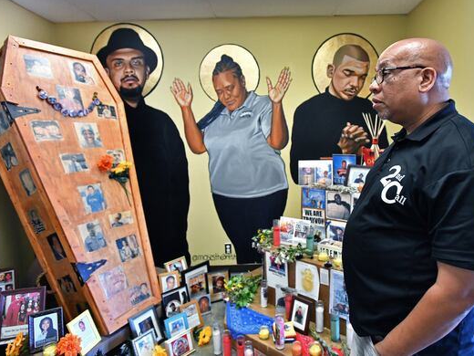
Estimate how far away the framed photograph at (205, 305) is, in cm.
261.5
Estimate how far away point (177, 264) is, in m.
2.854
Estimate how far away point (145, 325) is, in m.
2.197
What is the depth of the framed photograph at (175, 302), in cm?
242.2
